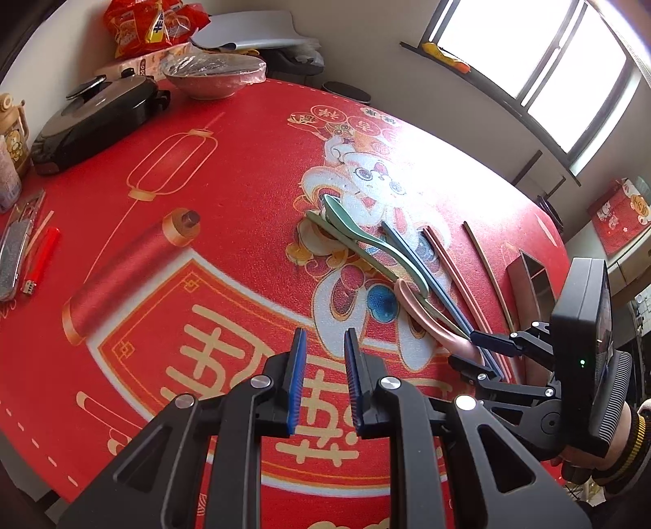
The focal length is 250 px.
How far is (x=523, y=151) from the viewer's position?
1.010 m

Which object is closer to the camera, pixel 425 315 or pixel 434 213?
pixel 425 315

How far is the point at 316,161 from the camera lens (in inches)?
12.36

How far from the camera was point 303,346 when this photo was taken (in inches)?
4.32

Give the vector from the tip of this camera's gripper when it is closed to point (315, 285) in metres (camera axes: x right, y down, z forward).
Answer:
(-0.007, -0.022, 0.087)

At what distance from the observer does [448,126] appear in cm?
106.1

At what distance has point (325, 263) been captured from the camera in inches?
9.18

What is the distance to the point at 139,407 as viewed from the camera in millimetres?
124

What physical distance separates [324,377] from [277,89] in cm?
54.7

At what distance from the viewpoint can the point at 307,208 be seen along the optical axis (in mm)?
264

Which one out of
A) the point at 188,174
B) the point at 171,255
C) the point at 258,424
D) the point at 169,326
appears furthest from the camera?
the point at 188,174

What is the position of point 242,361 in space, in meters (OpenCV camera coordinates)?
(-0.059, 0.066, 0.168)

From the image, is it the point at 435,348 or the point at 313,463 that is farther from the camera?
the point at 435,348

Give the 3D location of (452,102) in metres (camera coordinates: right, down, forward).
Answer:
(0.654, -0.853, 0.936)

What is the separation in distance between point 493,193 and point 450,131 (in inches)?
34.98

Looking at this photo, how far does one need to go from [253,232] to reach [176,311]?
10.2 cm

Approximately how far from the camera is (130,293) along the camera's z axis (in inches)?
6.45

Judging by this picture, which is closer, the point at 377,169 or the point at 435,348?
the point at 435,348

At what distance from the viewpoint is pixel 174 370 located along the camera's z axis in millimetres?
148

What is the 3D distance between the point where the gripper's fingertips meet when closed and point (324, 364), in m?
0.066

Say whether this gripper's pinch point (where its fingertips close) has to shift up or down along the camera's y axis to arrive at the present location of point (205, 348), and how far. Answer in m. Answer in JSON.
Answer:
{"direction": "down", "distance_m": 0.022}

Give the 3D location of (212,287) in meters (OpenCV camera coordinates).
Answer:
(-0.090, 0.013, 0.190)

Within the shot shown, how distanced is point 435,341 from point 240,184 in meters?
0.263

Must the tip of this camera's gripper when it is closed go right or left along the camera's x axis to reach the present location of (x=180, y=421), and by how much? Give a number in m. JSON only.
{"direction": "left", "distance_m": 0.042}

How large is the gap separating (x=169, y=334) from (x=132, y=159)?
247 millimetres

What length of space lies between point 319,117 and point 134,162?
317mm

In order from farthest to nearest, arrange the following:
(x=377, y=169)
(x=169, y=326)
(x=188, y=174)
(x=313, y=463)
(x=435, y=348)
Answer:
(x=377, y=169) > (x=188, y=174) > (x=435, y=348) > (x=169, y=326) > (x=313, y=463)
